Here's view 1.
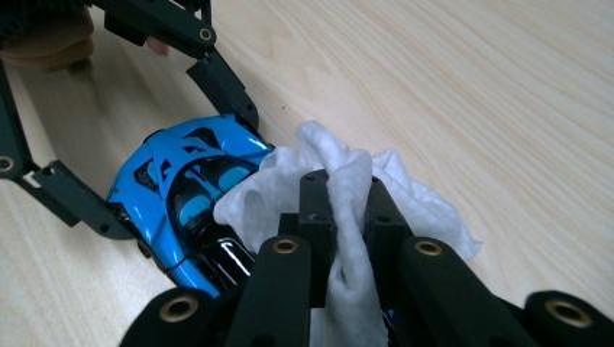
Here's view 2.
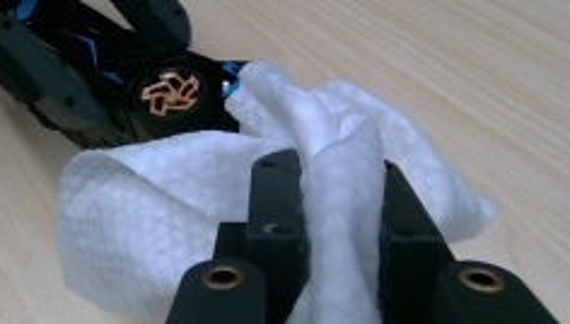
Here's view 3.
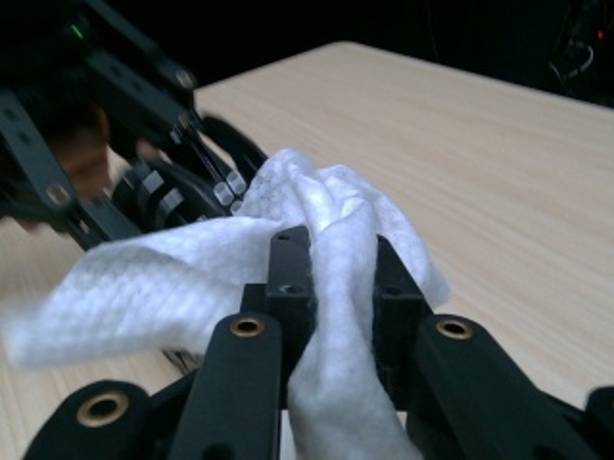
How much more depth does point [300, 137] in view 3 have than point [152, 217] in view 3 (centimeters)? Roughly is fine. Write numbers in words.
twenty-eight centimetres
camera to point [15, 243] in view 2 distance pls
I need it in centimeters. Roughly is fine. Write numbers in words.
nineteen centimetres
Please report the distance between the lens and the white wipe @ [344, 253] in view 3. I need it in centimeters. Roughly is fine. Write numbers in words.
nine centimetres
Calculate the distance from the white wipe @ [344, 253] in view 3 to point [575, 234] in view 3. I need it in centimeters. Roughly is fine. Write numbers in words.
twenty-seven centimetres
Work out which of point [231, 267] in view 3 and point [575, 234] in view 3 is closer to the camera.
point [231, 267] in view 3
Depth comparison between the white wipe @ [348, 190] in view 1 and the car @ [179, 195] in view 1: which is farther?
the car
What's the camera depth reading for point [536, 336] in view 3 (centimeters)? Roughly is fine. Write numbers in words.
twenty-three centimetres
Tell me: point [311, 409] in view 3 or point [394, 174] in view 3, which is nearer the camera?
point [311, 409] in view 3
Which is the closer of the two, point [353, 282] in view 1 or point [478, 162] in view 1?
point [353, 282] in view 1
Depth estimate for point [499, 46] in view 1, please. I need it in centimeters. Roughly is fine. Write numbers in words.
twenty-two centimetres
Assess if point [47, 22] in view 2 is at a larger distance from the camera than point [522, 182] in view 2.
no
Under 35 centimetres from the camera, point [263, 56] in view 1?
yes
